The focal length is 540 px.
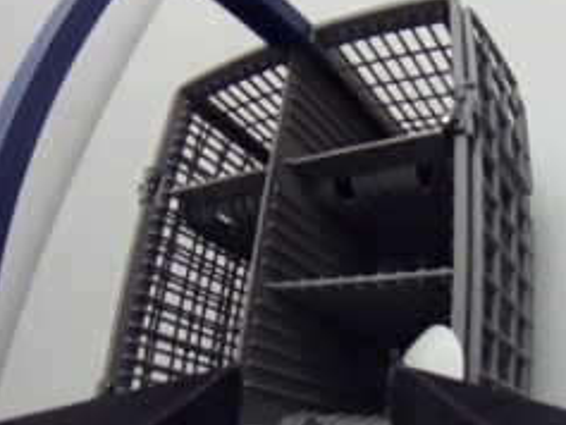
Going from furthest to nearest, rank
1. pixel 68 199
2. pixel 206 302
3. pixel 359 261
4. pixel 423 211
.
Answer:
pixel 68 199, pixel 206 302, pixel 359 261, pixel 423 211

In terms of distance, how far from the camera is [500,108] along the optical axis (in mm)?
191

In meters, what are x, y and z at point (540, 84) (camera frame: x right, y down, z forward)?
(0.146, -0.075, 0.279)

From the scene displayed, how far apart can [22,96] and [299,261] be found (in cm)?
12.1

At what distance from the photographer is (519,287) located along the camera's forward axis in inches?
7.19

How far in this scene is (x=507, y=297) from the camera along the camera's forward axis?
16.4 cm

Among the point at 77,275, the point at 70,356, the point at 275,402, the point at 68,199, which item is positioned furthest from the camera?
the point at 68,199

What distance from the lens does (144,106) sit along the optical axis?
534 millimetres

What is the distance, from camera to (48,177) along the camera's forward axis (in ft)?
1.851

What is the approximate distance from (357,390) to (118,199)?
33.9 cm

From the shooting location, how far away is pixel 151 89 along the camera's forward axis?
21.21 inches

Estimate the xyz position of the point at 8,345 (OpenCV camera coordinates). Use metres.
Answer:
(-0.302, 0.140, 0.525)

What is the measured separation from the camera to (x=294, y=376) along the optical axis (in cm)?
19.2

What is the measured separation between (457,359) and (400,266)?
0.118 metres

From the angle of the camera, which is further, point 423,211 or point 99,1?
point 423,211

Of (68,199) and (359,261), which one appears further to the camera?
(68,199)

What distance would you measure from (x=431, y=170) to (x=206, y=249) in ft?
0.387

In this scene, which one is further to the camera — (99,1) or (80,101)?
(80,101)

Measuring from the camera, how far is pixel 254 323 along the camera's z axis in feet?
0.594

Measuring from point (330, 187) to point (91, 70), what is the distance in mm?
480

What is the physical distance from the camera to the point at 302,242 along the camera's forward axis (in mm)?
206

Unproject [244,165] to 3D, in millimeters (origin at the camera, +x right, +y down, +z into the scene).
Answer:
(-20, -25, 285)

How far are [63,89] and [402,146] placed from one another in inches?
19.56
